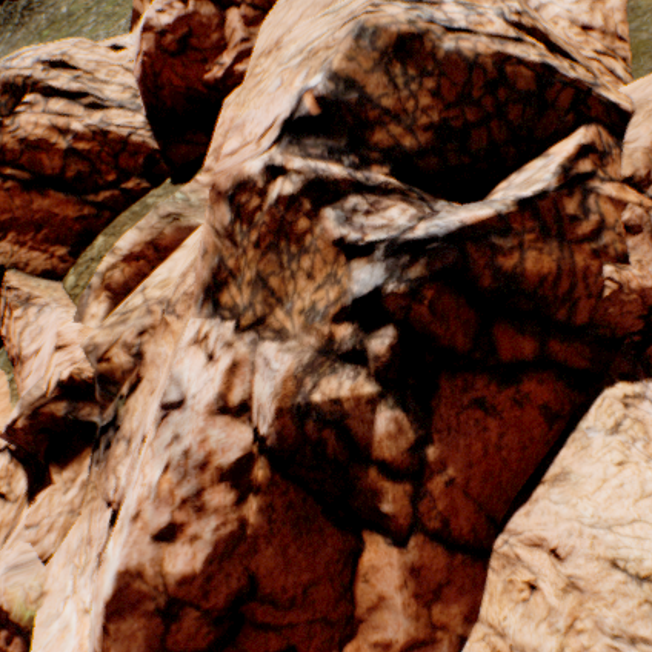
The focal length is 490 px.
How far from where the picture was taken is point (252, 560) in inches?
311

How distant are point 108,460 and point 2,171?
19.5 m

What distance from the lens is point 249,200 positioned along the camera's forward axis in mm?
9264

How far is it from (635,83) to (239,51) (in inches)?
757

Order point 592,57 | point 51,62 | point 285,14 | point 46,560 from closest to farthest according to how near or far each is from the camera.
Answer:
point 592,57
point 46,560
point 285,14
point 51,62

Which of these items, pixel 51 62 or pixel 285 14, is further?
pixel 51 62

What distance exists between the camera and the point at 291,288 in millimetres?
8655

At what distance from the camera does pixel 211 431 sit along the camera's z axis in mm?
8398

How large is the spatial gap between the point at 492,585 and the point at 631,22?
15719 millimetres

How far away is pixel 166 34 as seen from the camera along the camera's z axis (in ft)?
80.9

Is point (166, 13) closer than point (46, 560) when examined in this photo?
No

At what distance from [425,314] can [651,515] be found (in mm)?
4117

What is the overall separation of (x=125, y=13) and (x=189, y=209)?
3228cm

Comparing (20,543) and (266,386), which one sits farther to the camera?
(20,543)

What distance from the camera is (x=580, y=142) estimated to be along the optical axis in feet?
28.1

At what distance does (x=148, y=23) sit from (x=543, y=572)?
27.6m

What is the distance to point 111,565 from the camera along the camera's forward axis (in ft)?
25.4

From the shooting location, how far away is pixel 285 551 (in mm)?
7931

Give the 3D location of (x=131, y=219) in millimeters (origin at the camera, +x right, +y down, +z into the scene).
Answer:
(-9461, -5187, 25537)

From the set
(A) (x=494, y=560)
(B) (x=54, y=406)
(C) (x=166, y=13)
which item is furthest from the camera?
(C) (x=166, y=13)

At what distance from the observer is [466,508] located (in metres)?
7.44

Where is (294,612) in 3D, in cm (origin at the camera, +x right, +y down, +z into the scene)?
(-50, 480, 804)

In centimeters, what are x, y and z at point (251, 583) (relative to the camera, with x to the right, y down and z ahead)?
(-118, 422, 794)
